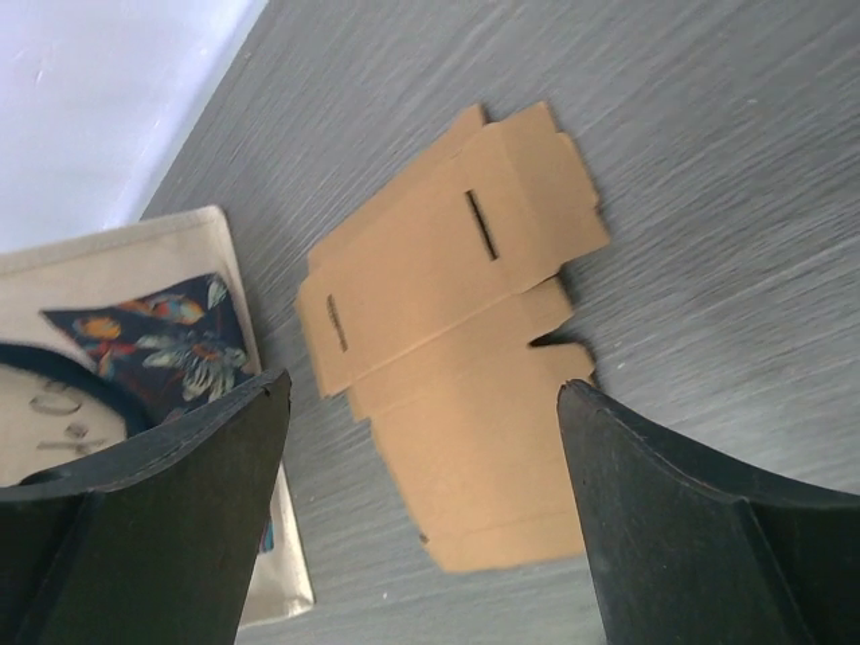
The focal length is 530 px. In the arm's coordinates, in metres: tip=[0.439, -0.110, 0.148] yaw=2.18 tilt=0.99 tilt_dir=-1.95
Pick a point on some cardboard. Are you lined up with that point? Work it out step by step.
Cardboard: at (427, 294)
Spot straight below the gripper: (601, 339)
Gap right in the image ≈ -0.095 m
Gap up in the image ≈ 0.019 m
Image right, in the arm's axes = (cos(yaw), sin(yaw)) = (cos(2.18), sin(2.18)) = (-0.572, 0.820)
Image up, in the arm's axes = (-sin(yaw), cos(yaw)) = (-0.820, -0.572)
Move = gap right × image right + gap up × image up = -0.095 × (-0.572, 0.820) + 0.019 × (-0.820, -0.572) = (0.039, -0.089) m
Target = tip + move = (0.439, -0.110) + (0.039, -0.089) = (0.478, -0.199) m
Distance to move = √(0.039² + (-0.089)²) = 0.097 m
Lined up (within 0.02 m)? 0.097 ≥ 0.02, so no
